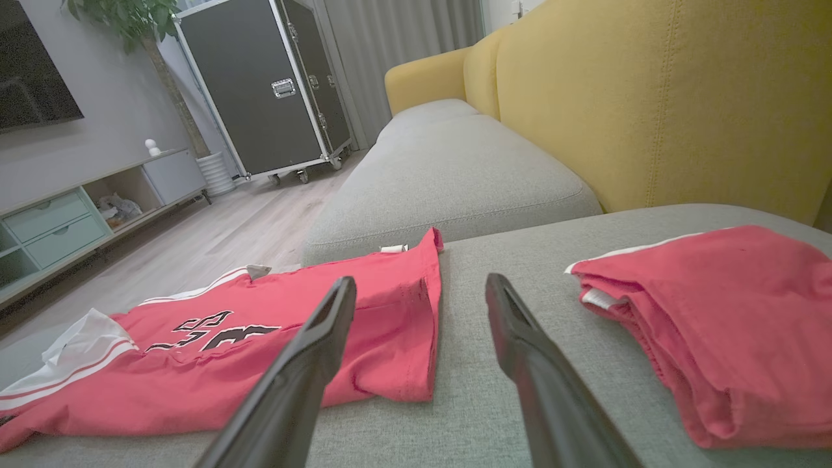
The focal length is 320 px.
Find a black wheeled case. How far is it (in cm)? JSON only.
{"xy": [260, 85], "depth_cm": 225.9}
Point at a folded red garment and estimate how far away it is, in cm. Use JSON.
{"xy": [715, 312], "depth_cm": 15.4}
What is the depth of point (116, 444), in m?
0.209
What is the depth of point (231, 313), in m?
0.324
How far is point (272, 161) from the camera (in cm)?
252.4
